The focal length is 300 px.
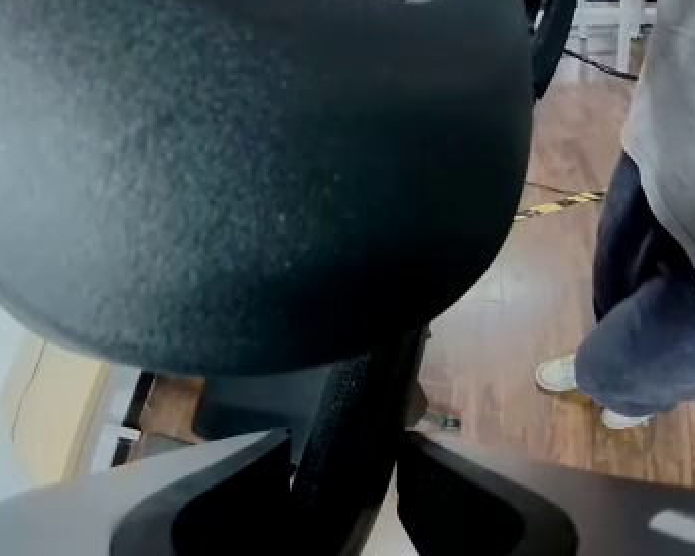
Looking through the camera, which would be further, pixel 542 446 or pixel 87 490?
pixel 542 446

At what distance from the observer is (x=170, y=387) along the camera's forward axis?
4.636ft

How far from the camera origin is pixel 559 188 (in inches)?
45.33

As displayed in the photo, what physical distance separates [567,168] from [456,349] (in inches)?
39.26

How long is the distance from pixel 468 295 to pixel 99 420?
3.780ft

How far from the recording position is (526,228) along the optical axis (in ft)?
3.67

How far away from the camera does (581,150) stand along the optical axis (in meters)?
1.21

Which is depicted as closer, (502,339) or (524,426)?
(524,426)

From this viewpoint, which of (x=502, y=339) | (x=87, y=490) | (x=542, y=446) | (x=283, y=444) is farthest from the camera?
(x=502, y=339)

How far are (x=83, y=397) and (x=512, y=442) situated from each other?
109.3cm

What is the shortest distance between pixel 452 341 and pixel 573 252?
0.57m

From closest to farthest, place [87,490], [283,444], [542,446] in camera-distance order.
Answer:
[87,490], [283,444], [542,446]

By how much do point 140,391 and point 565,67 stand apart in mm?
3334

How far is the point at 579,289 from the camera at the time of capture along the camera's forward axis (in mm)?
913

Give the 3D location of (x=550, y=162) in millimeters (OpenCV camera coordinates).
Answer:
(950, -546, 1239)

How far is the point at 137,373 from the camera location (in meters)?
1.41

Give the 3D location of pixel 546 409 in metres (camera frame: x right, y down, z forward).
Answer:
(0.594, 0.386, 0.770)

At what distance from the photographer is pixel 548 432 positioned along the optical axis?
0.73 m

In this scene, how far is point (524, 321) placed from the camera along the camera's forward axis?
93.9cm

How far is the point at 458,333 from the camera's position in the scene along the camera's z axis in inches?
40.00

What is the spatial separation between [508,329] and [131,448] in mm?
1868

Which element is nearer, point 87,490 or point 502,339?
point 87,490

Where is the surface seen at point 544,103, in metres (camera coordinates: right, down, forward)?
(1.142, -1.013, 1.465)
